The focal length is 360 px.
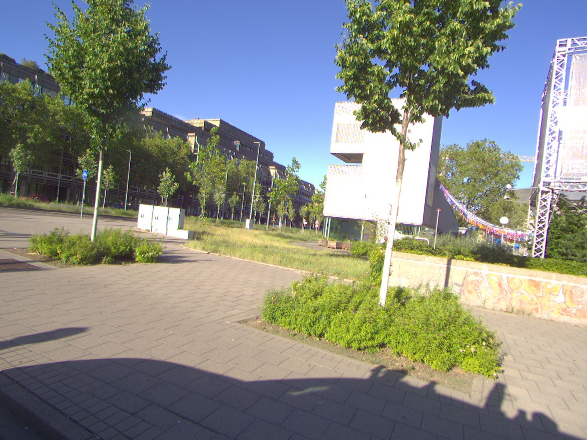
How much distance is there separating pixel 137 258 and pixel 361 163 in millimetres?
33287

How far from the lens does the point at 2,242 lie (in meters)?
9.33

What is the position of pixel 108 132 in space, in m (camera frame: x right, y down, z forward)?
(-4.50, -2.04, 8.78)

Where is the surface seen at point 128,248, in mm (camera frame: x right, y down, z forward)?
(-3948, 663, 8577)

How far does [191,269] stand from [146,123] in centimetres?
386

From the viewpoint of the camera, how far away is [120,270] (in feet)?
24.1

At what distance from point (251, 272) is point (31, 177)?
67828 millimetres

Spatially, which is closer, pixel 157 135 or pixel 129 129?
pixel 129 129

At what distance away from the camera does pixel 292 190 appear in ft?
121

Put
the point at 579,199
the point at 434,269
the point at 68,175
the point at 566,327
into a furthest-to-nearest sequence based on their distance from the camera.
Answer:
the point at 68,175, the point at 579,199, the point at 434,269, the point at 566,327

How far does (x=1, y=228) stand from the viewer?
13.0 meters

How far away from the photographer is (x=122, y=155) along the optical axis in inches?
2544

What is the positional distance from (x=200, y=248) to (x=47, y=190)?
7303cm

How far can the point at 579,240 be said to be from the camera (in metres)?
12.8

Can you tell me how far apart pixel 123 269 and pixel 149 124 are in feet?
12.5

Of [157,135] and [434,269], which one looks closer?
[434,269]

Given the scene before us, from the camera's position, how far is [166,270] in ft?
26.0

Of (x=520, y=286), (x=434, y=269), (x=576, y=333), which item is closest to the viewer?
(x=576, y=333)

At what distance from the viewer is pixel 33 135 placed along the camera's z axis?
1892 inches

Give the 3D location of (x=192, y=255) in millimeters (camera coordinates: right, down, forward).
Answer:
(-3114, 1040, 11049)

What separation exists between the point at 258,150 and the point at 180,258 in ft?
88.8

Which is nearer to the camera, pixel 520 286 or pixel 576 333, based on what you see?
pixel 576 333

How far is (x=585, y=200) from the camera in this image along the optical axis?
14537 millimetres
